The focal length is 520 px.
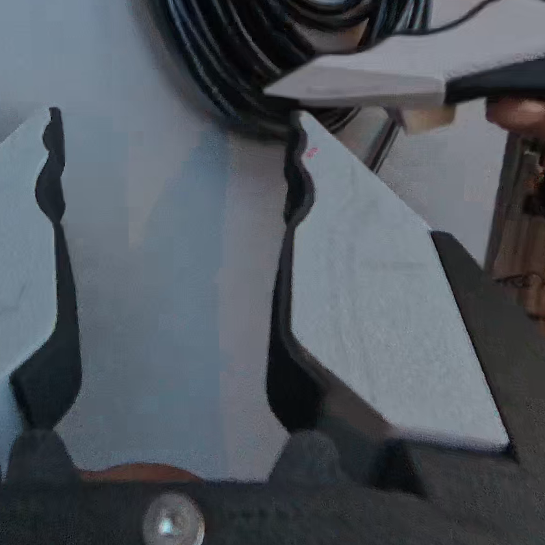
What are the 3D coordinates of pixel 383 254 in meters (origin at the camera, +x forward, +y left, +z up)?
(0.092, -0.017, 0.005)

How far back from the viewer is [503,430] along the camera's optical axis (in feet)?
0.241

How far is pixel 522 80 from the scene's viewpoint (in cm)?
17.0

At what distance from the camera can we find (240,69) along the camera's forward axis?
0.206 meters

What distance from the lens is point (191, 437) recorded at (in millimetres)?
243

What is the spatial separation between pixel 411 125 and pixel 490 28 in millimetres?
54

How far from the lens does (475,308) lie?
0.087 m

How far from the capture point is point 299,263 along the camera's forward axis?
8.8cm

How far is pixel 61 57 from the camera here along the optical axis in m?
0.148

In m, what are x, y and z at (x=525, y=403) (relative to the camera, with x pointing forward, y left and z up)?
(0.076, -0.029, -0.014)

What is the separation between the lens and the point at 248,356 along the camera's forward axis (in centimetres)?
26.7

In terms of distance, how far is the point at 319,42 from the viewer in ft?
0.866

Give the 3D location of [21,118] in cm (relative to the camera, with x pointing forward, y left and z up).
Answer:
(14.3, 7.7, 4.8)
